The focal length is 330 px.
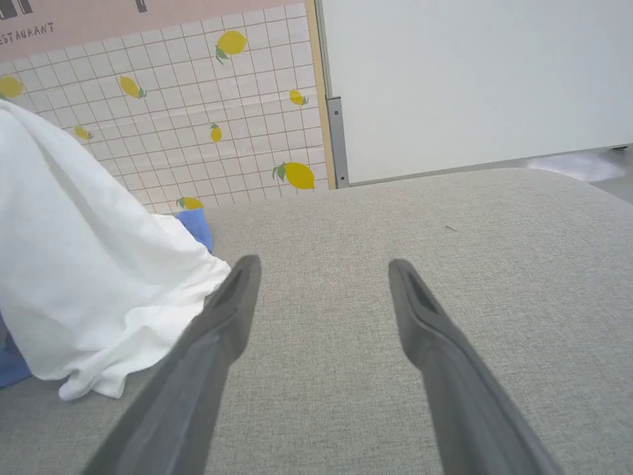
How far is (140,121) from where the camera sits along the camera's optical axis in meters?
0.82

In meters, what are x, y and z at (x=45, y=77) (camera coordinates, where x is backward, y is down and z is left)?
(-0.754, -0.389, 0.658)

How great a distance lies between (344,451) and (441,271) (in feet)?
0.51

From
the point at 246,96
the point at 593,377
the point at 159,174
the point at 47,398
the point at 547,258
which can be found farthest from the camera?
the point at 159,174

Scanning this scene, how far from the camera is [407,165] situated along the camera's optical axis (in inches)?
42.71

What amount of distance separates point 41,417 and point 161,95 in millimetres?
783

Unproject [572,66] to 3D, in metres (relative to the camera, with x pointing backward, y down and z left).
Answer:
(-0.939, -0.506, -0.758)

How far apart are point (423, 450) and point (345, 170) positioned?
0.97 meters

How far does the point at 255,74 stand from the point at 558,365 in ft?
2.61

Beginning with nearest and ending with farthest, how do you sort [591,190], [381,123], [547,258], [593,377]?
[593,377] < [547,258] < [591,190] < [381,123]

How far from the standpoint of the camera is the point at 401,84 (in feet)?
3.13

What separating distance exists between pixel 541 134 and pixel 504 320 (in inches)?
43.06

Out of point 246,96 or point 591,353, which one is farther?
point 246,96

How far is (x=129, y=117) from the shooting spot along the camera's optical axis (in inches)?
32.00

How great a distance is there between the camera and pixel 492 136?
3.419ft

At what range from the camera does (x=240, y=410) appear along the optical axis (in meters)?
0.19

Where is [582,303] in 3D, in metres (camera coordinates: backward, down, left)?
(-0.224, 0.046, -0.186)

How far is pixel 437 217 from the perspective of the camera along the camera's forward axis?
0.34m

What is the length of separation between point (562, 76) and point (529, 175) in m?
0.81

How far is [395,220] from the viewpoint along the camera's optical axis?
1.117ft

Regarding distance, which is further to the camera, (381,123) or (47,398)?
(381,123)

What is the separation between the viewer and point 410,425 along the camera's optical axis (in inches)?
6.62

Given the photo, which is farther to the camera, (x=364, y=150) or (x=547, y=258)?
(x=364, y=150)
